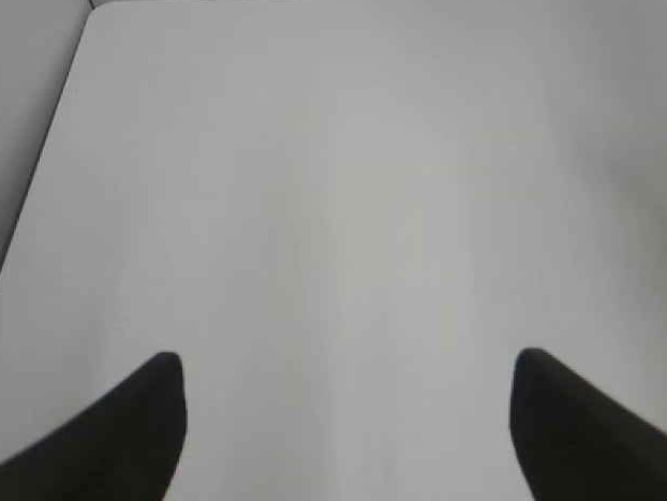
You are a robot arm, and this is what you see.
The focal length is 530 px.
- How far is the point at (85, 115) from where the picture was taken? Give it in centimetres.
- The depth is 53.3cm.
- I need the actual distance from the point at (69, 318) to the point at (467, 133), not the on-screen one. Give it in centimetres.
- Best guess: 38.1cm.
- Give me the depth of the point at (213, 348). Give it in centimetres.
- 40.2cm from the camera.
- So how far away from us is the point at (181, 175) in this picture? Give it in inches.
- 19.2in.
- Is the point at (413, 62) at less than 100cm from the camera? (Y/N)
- Y
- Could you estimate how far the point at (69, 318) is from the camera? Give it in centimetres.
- 41.9cm.
